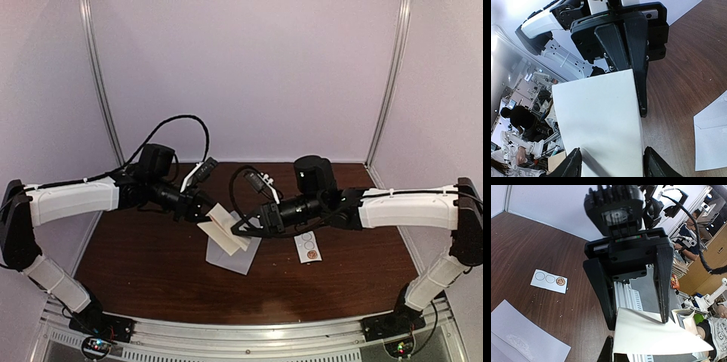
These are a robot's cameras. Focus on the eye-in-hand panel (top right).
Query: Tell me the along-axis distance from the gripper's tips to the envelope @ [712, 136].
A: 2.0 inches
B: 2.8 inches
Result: B: 2.8 inches
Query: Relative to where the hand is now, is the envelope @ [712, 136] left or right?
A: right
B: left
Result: A: right
